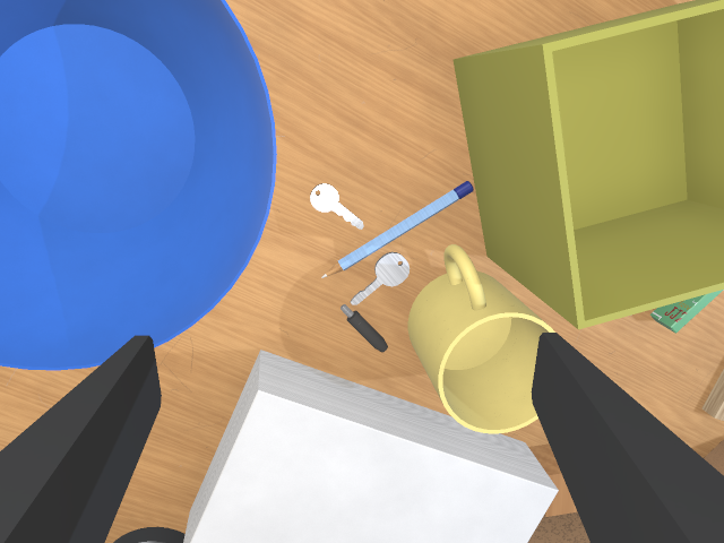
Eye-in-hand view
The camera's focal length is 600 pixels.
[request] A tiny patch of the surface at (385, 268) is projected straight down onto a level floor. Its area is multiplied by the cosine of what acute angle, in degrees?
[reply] 0
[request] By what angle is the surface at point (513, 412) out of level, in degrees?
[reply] 90
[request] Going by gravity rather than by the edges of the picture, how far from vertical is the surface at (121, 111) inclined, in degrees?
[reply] 90
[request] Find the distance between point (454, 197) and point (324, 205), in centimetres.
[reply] 10
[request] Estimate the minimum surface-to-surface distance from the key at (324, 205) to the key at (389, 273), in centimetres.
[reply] 3
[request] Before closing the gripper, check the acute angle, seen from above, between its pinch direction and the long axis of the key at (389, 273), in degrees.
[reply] 40
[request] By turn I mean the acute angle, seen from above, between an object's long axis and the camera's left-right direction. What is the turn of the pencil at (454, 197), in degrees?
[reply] 31
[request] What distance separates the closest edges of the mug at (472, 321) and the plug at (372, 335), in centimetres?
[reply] 2
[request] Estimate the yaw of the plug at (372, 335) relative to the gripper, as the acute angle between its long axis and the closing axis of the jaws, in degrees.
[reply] 48
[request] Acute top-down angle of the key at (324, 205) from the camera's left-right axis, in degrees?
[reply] 49
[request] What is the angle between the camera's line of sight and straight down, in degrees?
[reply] 19
